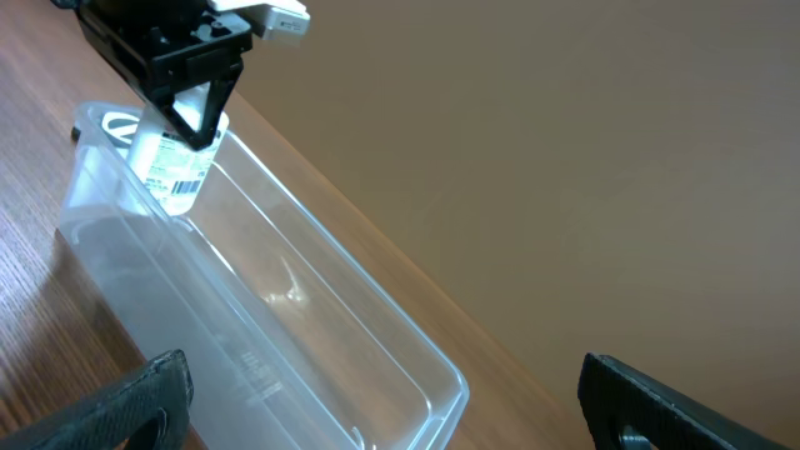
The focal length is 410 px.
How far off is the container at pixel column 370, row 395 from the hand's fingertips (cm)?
approx. 30 cm

